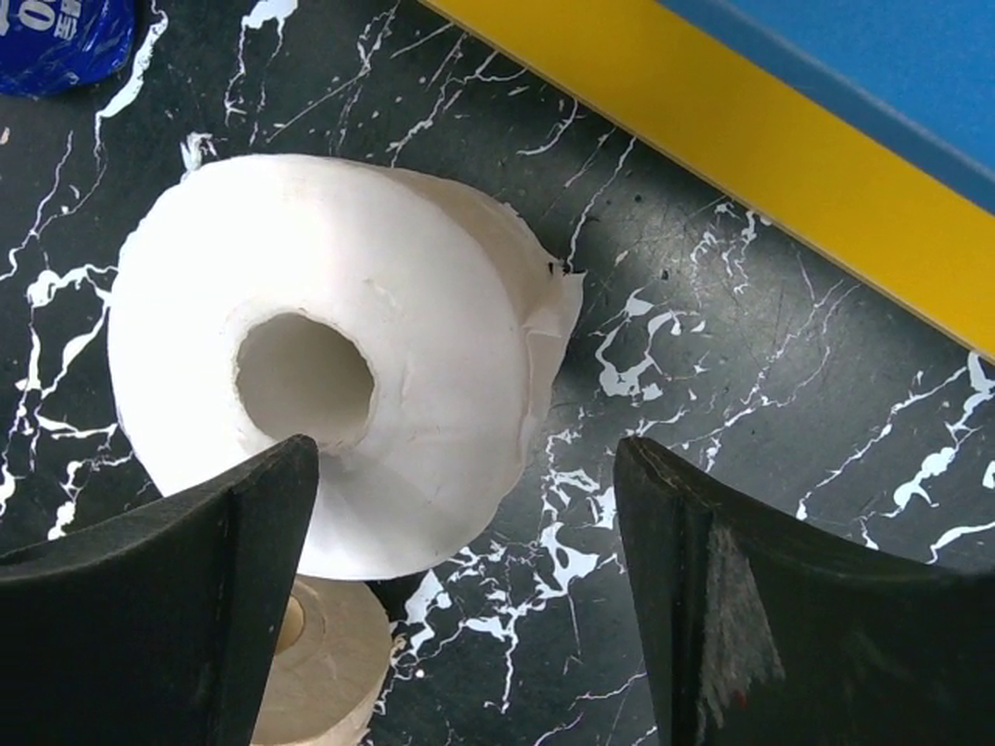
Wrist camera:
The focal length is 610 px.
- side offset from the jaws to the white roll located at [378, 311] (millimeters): left 19
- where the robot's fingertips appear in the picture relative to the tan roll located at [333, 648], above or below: above
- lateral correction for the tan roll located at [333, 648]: left
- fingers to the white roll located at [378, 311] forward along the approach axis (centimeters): 1.8
